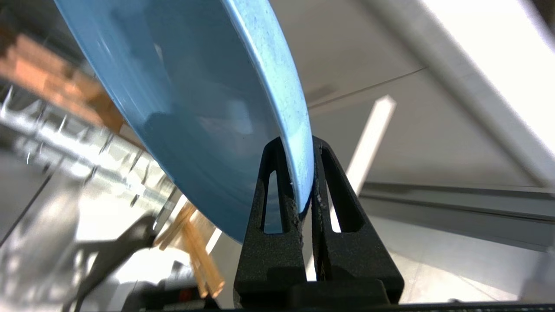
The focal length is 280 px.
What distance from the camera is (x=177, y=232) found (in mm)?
411

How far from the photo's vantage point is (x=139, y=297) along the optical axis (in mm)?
632

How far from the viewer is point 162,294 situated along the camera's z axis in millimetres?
648

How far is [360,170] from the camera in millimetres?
324
